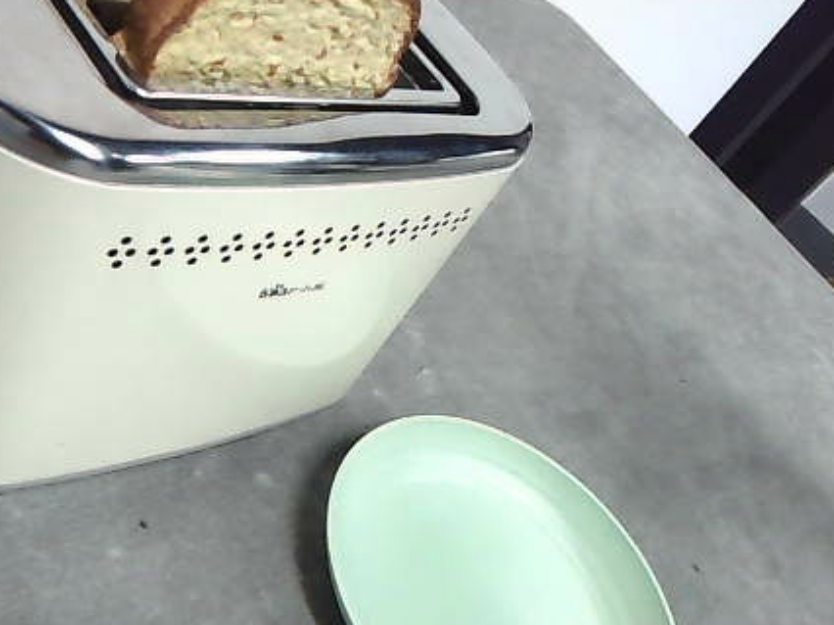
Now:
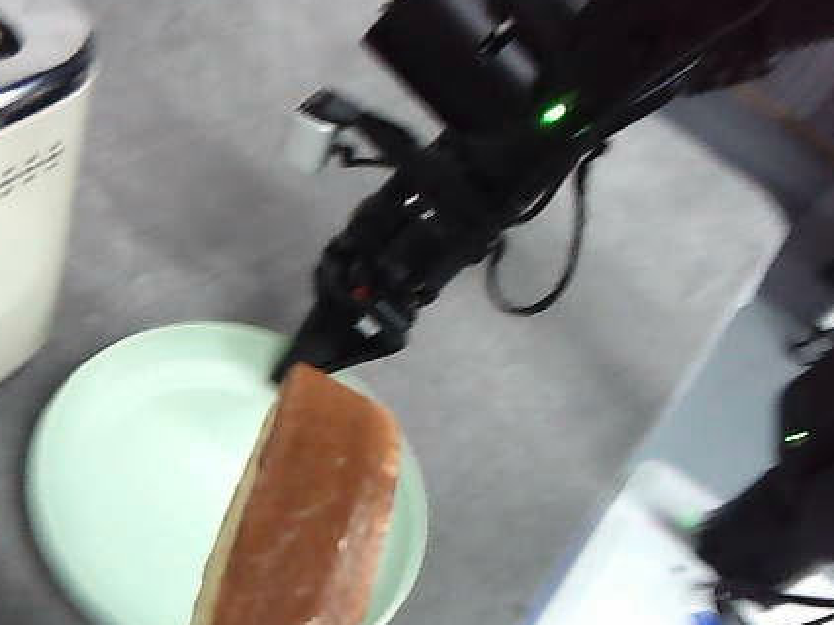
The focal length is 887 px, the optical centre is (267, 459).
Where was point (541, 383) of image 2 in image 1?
[798, 603]
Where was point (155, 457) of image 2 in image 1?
[415, 539]
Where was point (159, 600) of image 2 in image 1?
out of view
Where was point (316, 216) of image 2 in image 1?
[596, 369]
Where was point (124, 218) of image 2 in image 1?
[421, 314]
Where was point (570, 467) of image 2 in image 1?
out of view
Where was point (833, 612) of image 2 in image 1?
out of view
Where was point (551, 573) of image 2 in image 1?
out of view
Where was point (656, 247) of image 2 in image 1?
out of view
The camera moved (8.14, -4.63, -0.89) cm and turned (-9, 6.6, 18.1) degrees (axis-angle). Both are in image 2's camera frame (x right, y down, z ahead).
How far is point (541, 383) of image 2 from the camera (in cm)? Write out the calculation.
In image 1: (798, 603)
Lens distortion: small
With the camera's turn undone = (798, 603) rotated by (9, -6.6, -18.1) degrees = (665, 314)
Disparity in x = 665 - 541 = 124 px
Pixels from centre = 665 - 267 = 398 px
Depth = (focal length * move right - pixels from centre * move ahead) / disparity = (887 * 8.14 - 398 * (-0.89)) / 124 = (7220.18 - (-354.22)) / 124 = 7574.4 / 124 = 61.1 cm
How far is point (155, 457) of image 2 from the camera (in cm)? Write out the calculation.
In image 1: (415, 539)
Lens distortion: small
With the camera's turn undone = (415, 539) rotated by (9, -6.6, -18.1) degrees = (309, 368)
Disparity in x = 309 - 155 = 154 px
Pixels from centre = 309 - 267 = 42 px
Depth = (focal length * move right - pixels from centre * move ahead) / disparity = (887 * 8.14 - 42 * (-0.89)) / 154 = (7220.18 - (-37.38)) / 154 = 7257.56 / 154 = 47.1 cm
